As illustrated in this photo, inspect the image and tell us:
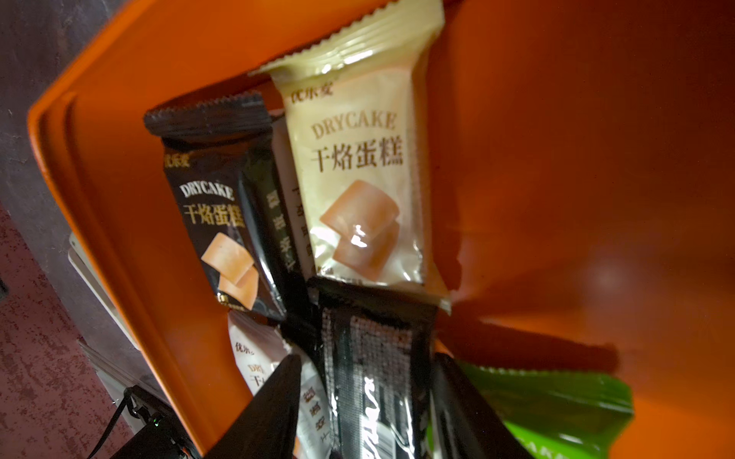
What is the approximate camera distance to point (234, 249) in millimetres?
94

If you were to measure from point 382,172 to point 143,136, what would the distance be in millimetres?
89

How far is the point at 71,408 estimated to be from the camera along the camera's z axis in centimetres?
49.1

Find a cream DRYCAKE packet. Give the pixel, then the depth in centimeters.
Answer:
(358, 178), 7.9 centimeters

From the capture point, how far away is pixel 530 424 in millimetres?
81

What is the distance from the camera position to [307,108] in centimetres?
7.7

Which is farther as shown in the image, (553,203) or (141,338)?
(141,338)

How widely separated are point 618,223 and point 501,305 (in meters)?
0.04

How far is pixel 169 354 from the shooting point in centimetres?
10.5

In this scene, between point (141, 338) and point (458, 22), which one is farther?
point (141, 338)

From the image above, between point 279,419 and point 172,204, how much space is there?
0.09 metres

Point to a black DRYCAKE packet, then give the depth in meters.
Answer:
(214, 206), 0.089 meters

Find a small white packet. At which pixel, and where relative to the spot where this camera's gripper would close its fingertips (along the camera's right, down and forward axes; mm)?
(254, 358), offset (-49, 5, 19)

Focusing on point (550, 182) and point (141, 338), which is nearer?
point (550, 182)

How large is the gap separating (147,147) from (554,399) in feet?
0.52

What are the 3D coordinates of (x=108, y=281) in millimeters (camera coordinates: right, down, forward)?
(-88, 18, 89)

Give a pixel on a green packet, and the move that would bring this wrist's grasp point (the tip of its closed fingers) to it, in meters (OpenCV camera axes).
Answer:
[557,409], offset (0.059, 0.003, -0.016)

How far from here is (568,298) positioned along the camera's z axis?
0.258ft

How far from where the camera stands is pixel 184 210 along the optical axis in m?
0.10

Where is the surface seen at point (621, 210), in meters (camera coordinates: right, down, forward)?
(0.066, -0.003, 0.066)

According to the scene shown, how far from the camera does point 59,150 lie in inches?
3.03
